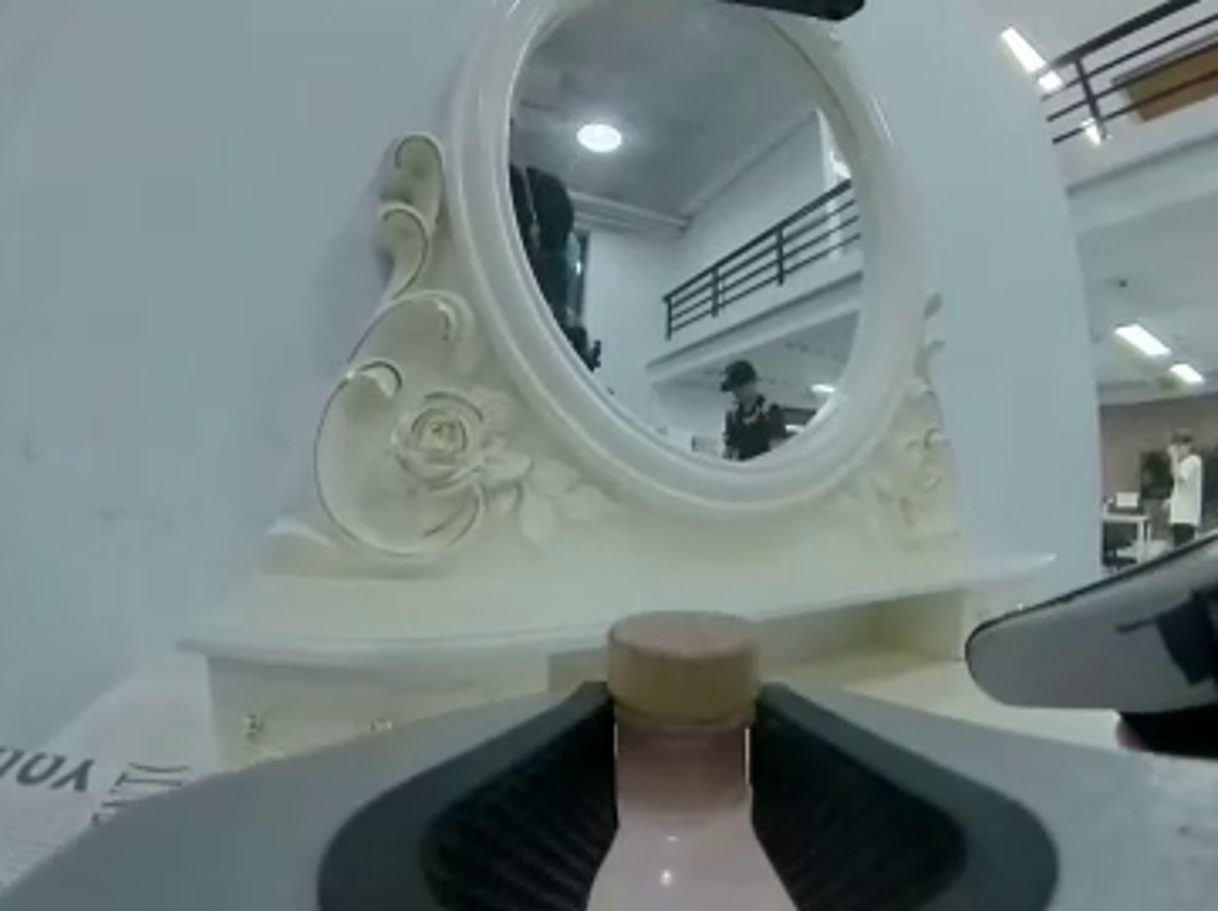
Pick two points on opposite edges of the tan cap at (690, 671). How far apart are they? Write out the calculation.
Physical size ≈ 3.2 cm
Edges: (605, 671), (757, 671)
Apparent size = 757 - 605 = 152 px
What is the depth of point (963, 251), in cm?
69.7
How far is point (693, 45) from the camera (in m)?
0.502
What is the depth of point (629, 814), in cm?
10.0
